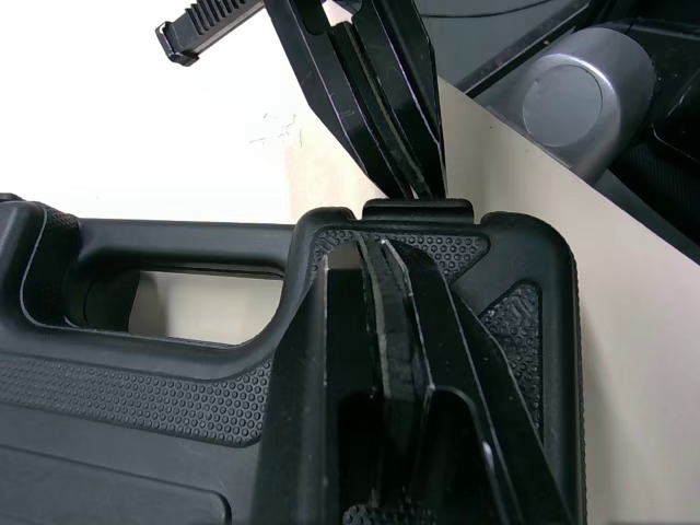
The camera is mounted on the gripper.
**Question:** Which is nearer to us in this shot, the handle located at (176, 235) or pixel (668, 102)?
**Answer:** handle located at (176, 235)

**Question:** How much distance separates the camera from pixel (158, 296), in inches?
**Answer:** 6.7

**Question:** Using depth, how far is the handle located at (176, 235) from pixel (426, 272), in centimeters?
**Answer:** 9.1

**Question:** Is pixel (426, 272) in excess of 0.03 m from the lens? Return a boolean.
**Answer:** True

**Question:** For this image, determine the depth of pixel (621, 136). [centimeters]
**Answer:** 29.1

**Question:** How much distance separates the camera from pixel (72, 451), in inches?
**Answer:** 4.0

